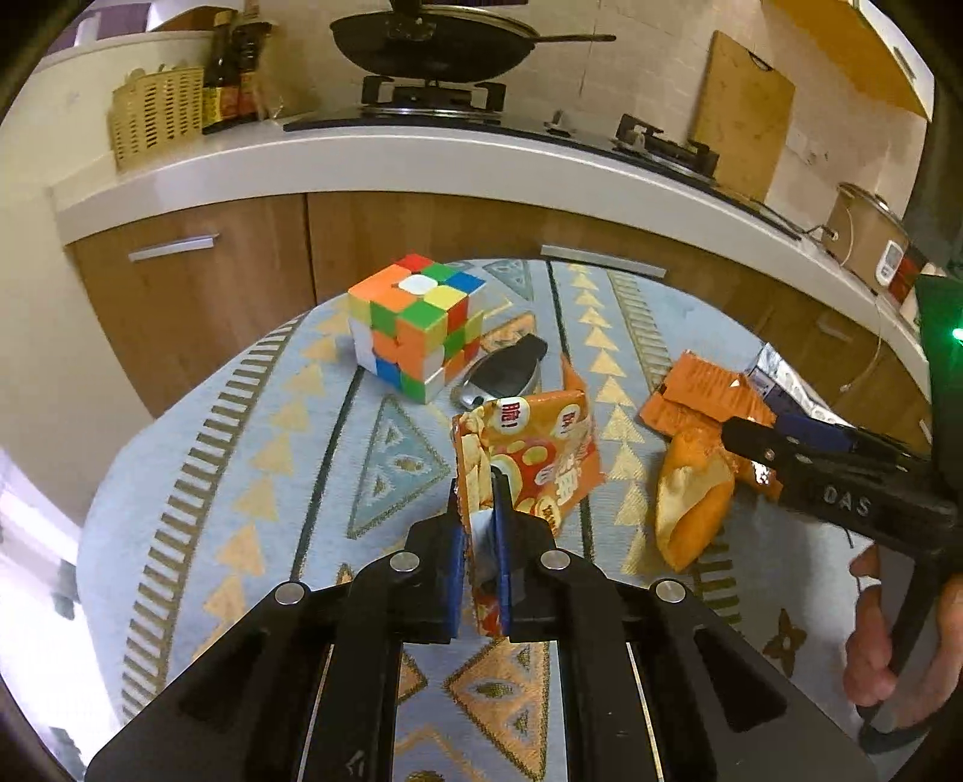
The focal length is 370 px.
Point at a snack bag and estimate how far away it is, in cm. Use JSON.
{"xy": [540, 438], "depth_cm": 12.7}
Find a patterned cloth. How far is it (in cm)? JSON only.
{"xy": [292, 465], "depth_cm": 17.0}
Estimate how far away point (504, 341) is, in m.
0.249
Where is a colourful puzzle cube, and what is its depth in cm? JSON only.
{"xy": [416, 319], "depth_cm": 17.0}
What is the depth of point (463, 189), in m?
0.279
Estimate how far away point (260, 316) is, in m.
0.364
